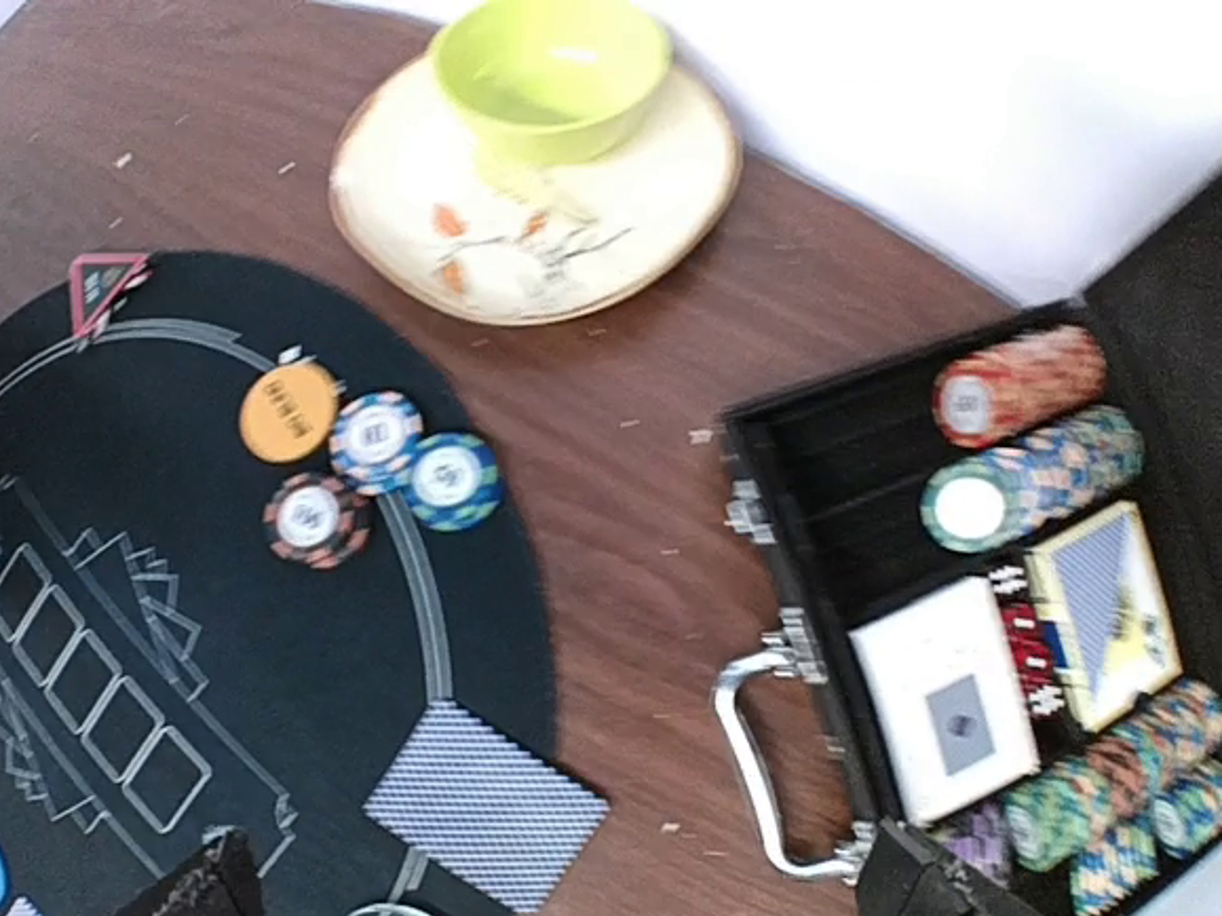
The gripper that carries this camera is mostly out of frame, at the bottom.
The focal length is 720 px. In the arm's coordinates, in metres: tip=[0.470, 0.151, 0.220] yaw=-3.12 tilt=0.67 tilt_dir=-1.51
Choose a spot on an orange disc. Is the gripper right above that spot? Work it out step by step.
Orange disc: pixel (290, 406)
Where the gripper would land: (588, 754)
Gap right in the image ≈ -0.137 m
Gap up in the image ≈ 0.160 m
Image right, in the arm's axes = (cos(yaw), sin(yaw)) = (cos(-3.12), sin(-3.12)) = (-1.000, -0.022)
Image up, in the arm's axes = (-sin(yaw), cos(yaw)) = (0.022, -1.000)
Move = gap right × image right + gap up × image up = -0.137 × (-1.000, -0.022) + 0.160 × (0.022, -1.000) = (0.141, -0.157) m
New position = tip + move = (0.470, 0.151) + (0.141, -0.157) = (0.611, -0.006) m
Distance to move = √(0.141² + (-0.157)²) = 0.211 m
Lined up (within 0.02 m)? 0.211 ≥ 0.02, so no
